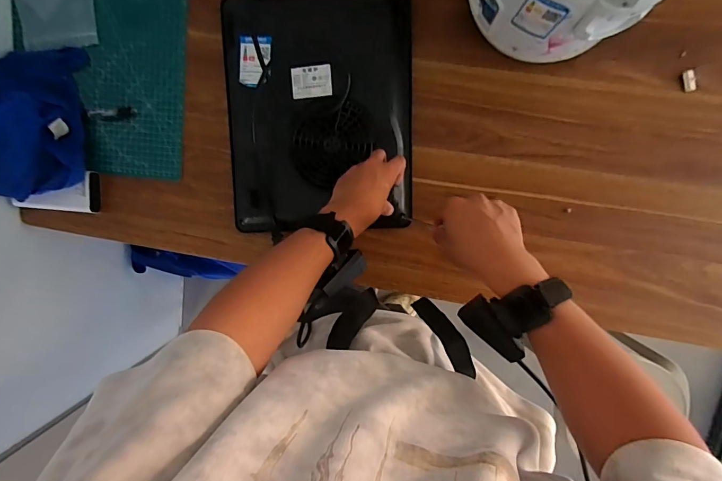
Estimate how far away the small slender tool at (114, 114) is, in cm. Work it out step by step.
Opposite edges: (88, 118), (136, 112)
Physical span parallel to the image plane ~ 7.9 cm
Span in the image = sqrt((136 - 88)**2 + (118 - 112)**2) = 48 px
Focal length ~ 380 px
Depth = focal length * physical span / span in the image = 380 * 7.9 / 48 = 62.5 cm
